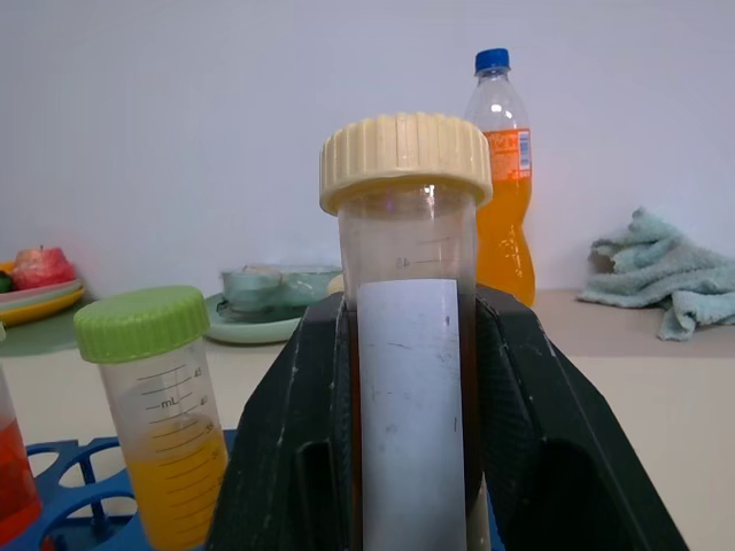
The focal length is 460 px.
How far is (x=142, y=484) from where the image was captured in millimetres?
129

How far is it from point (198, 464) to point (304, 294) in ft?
1.080

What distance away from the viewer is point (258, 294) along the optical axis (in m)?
0.431

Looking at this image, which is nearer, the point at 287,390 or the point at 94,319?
the point at 287,390

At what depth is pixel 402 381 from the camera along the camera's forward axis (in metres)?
0.074

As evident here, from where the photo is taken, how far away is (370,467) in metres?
0.075

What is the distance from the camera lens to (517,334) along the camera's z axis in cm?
7.4

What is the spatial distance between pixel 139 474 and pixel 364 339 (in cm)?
9.3

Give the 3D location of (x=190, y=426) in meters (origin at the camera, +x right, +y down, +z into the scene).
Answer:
(-0.048, 0.043, 0.127)

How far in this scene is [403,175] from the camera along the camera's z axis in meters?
0.075

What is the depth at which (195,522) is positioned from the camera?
5.20 inches

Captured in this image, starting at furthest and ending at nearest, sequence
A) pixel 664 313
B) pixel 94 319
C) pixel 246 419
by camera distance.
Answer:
pixel 664 313, pixel 94 319, pixel 246 419

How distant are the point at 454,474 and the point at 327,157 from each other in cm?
5.9

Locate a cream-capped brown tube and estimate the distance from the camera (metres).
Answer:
[407,346], 0.075 metres

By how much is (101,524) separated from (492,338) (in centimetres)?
16.8

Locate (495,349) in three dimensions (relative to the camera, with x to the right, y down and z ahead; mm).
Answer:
(21, 12, 73)

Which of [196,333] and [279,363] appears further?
[196,333]

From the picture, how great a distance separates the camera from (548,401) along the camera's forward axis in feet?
0.200
